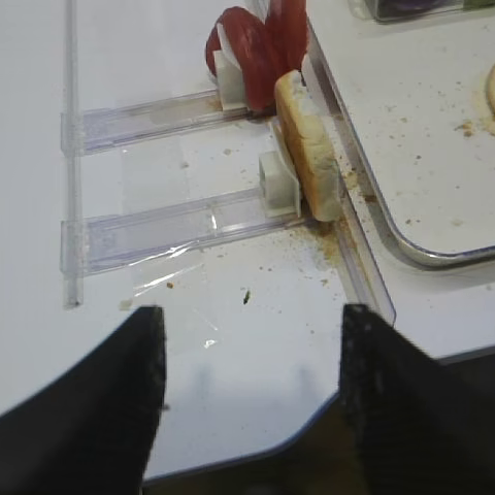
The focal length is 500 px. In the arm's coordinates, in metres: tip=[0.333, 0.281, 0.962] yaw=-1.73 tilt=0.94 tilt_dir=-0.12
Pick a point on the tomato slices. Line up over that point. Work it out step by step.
Tomato slices: at (264, 42)
Spot straight below the gripper: (268, 450)
Error right in the image ≈ 0.006 m
Error up in the image ≈ 0.246 m
Image right, in the arm's axes = (cos(yaw), sin(yaw)) = (cos(-1.73), sin(-1.73)) = (-0.159, -0.987)
Image up, in the arm's axes = (-sin(yaw), cos(yaw)) = (0.987, -0.159)
Move = error right · image right + error up · image up = 0.006 · (-0.159, -0.987) + 0.246 · (0.987, -0.159) = (0.242, -0.045) m
New position = tip + move = (0.333, 0.281) + (0.242, -0.045) = (0.575, 0.236) m
Length of the move = √(0.242² + (-0.045)²) = 0.246 m
Lined up before moving (within 0.02 m)? 0.246 ≥ 0.02, so no
